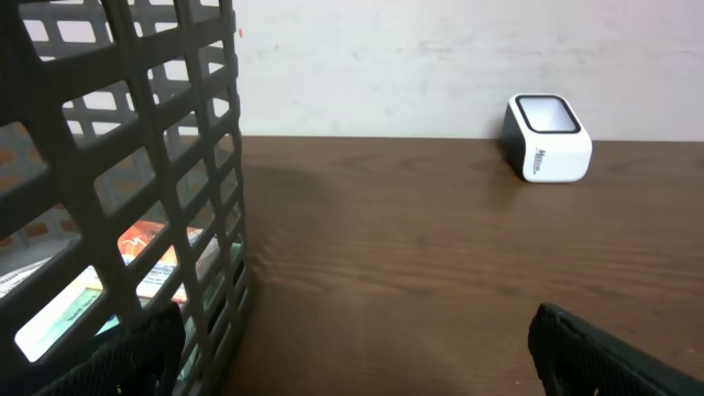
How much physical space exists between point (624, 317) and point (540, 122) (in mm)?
266

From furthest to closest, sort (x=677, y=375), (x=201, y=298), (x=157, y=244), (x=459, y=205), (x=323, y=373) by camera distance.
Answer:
1. (x=459, y=205)
2. (x=323, y=373)
3. (x=201, y=298)
4. (x=157, y=244)
5. (x=677, y=375)

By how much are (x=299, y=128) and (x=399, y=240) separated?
299mm

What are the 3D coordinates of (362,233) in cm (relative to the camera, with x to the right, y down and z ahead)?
(0.9, 3.8, 38.9)

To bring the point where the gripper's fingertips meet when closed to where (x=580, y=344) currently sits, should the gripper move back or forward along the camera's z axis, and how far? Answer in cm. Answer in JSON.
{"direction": "back", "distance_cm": 1.9}

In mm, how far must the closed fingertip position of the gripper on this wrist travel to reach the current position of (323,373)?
185

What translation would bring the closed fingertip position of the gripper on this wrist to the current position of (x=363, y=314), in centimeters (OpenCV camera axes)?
(0.9, 6.3, 20.4)

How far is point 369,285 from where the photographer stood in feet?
1.07

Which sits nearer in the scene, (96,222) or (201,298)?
(96,222)

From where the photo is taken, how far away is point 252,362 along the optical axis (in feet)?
0.86

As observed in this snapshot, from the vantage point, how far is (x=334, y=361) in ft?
0.86

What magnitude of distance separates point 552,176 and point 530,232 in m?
0.12

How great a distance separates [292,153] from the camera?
558 mm

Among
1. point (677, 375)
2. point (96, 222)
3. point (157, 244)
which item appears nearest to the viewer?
point (677, 375)

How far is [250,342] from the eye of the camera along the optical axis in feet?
0.91

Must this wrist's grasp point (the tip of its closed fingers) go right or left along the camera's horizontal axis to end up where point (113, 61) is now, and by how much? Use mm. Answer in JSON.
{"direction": "left", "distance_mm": 73}

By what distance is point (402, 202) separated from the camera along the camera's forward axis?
44.0 centimetres

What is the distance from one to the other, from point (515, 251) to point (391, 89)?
0.31 meters

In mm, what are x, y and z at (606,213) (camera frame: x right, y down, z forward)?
(300, 18, 421)

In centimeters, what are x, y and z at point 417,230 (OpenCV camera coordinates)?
(7.0, 3.5, 39.5)

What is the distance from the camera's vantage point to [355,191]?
463 mm

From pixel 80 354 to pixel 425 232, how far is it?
1.146 feet

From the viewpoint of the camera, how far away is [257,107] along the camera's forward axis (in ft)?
1.87

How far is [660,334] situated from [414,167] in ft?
1.06

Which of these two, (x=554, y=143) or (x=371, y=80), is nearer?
(x=554, y=143)

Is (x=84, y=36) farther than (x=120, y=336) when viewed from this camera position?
Yes

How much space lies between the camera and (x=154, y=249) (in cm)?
14.2
